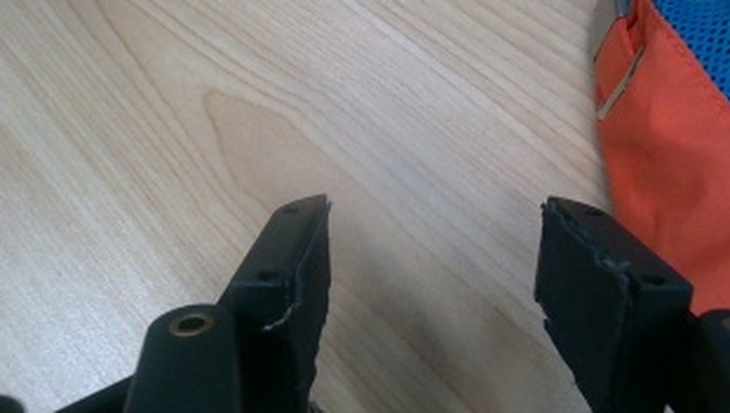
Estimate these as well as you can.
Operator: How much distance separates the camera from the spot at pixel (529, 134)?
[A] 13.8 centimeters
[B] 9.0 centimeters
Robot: [A]
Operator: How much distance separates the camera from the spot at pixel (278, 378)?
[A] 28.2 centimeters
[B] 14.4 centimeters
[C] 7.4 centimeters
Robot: [C]
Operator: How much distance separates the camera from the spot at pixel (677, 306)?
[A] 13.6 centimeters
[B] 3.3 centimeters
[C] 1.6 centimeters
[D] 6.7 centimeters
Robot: [D]
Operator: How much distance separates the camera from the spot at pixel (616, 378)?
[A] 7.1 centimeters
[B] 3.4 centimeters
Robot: [A]
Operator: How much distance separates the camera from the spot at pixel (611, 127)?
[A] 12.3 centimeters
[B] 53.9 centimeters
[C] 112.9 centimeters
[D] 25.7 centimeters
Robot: [A]
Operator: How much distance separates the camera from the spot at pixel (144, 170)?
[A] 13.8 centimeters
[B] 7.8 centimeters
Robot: [A]
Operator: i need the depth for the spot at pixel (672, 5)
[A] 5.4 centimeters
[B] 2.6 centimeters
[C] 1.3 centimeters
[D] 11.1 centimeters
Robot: [D]
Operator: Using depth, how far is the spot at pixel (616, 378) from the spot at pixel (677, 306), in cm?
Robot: 1.3 centimeters
